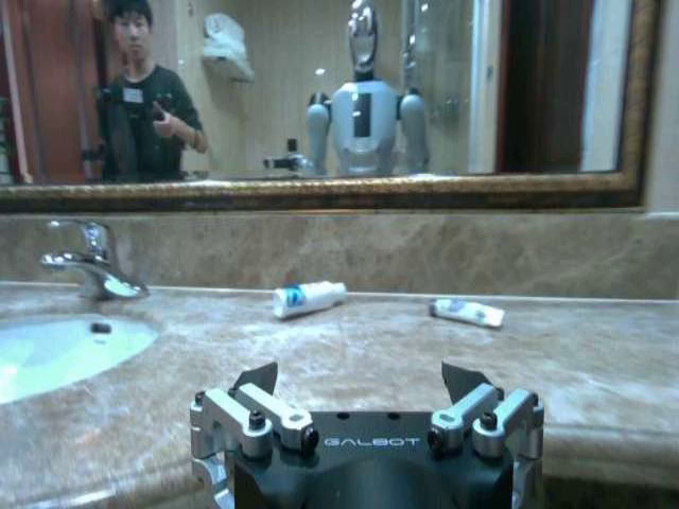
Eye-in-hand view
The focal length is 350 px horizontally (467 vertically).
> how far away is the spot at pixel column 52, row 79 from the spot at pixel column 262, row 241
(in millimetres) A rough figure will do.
Straight line: 2258 mm.
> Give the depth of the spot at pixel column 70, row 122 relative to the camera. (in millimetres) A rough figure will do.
Maybe 2078 mm.
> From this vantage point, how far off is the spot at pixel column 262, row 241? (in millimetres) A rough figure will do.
The camera is 731 mm from the spot at pixel column 262, row 241.
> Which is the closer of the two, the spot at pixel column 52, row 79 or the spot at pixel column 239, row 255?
The closer one is the spot at pixel column 239, row 255.
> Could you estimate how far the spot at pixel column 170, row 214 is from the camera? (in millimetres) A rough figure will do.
I'd say 759 mm.
